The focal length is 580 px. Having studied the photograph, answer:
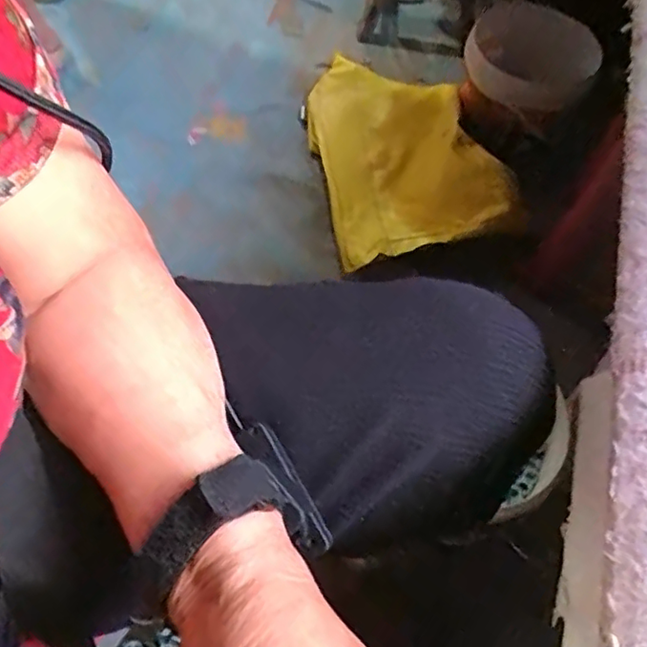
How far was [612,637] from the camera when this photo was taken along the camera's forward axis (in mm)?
214

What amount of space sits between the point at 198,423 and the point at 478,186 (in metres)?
0.679

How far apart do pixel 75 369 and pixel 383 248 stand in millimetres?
632

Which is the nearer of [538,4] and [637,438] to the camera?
[637,438]

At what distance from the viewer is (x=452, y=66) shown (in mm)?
1087

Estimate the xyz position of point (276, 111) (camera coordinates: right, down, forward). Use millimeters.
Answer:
(-88, -394, 1076)

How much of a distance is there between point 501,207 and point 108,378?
2.136ft

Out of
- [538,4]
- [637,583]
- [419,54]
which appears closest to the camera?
[637,583]

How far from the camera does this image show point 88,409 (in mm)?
268

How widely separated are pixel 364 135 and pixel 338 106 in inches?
4.39

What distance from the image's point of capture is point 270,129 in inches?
41.77

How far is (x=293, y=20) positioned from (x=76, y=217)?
109.4 cm

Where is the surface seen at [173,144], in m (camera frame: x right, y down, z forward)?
(-0.269, -0.321, 1.040)

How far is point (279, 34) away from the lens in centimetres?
119.6

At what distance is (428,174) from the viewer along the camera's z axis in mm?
919

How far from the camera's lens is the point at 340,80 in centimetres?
110.5

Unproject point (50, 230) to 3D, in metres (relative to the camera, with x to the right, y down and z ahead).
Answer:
(-0.130, -0.044, 0.277)

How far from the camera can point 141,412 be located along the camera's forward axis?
0.856ft

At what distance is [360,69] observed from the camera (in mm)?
1070

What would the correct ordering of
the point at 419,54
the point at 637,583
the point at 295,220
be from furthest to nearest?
1. the point at 419,54
2. the point at 295,220
3. the point at 637,583

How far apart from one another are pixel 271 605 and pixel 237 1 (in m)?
1.287

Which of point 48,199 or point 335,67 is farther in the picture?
point 335,67

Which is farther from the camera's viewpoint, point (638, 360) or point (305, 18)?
point (305, 18)
